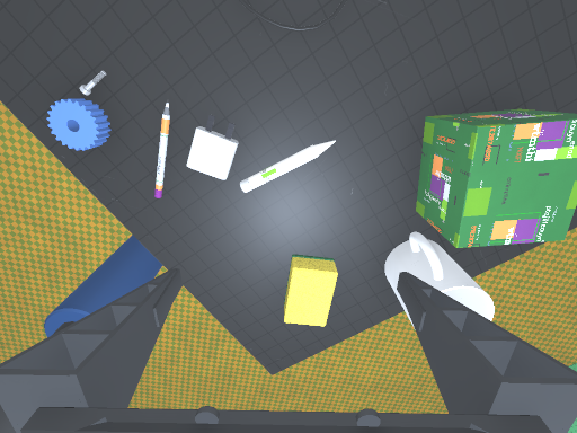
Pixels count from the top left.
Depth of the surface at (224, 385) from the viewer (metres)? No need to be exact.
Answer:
1.37 m.
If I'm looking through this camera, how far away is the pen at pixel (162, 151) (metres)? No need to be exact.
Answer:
0.33 m.
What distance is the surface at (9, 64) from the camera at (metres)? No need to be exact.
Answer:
0.30 m.
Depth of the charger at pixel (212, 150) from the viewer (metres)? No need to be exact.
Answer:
0.32 m.
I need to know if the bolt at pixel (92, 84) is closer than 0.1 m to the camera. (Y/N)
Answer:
N.
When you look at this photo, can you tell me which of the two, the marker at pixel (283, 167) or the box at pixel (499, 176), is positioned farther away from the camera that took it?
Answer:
The marker.
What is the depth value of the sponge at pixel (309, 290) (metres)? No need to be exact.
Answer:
0.37 m.
